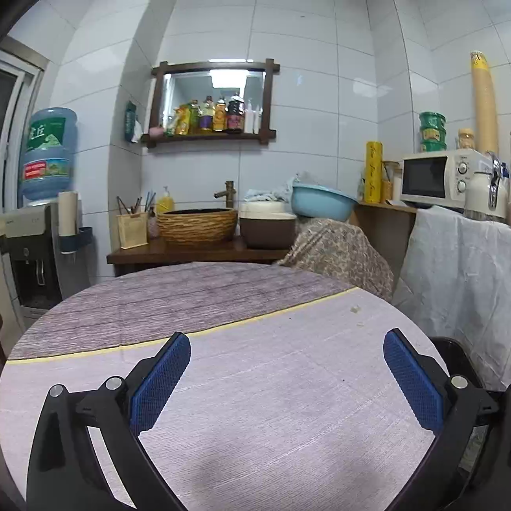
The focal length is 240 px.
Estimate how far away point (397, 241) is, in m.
1.278
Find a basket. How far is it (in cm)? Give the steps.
Pixel: (196, 226)
Edge pixels: (196, 209), (198, 246)
Apparent size = sqrt((198 - 196)**2 + (246 - 209)**2) = 37 px
Physical size ~ 15.0 cm
Depth = focal length * physical size / apparent size = 240 * 15.0 / 37 = 97.3 cm
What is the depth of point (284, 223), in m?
0.942
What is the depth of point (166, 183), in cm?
119.9
